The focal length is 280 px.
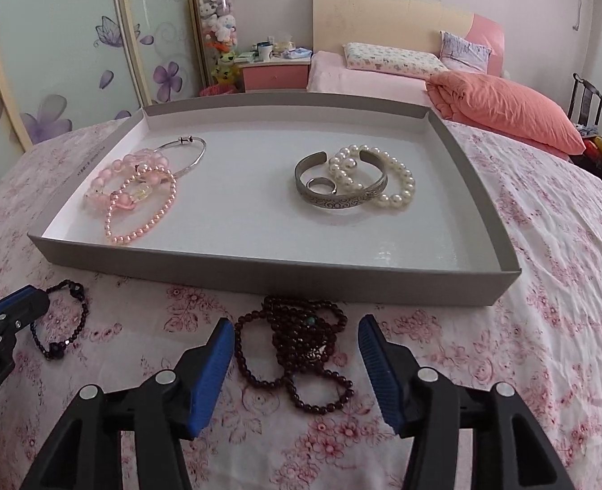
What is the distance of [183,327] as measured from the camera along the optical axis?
0.430ft

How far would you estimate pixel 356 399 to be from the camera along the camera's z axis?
0.354 ft

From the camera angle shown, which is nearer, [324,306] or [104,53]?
[324,306]

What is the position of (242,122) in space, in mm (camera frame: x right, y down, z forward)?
(-60, -128, 266)

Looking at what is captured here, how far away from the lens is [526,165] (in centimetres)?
24.4

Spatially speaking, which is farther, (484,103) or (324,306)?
(484,103)

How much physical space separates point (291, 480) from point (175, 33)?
6.938 feet

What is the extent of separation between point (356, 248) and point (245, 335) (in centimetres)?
8.0

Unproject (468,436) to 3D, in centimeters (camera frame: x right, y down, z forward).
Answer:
(8.0, 9.0, 8.9)

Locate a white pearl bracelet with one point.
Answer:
(403,181)

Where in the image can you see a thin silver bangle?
(197, 158)

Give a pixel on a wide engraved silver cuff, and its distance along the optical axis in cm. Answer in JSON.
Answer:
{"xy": [342, 201], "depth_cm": 17.3}

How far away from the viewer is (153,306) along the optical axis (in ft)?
0.453

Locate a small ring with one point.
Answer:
(320, 181)

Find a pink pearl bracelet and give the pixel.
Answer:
(136, 230)

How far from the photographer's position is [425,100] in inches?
43.36

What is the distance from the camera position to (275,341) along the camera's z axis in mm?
123

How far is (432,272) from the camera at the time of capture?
0.110 m

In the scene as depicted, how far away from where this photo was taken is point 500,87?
29.98 inches

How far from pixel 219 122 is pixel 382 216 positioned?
0.203 metres

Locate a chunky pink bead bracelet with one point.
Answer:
(96, 185)

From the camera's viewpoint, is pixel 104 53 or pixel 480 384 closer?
pixel 480 384

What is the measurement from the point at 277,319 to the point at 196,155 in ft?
0.585
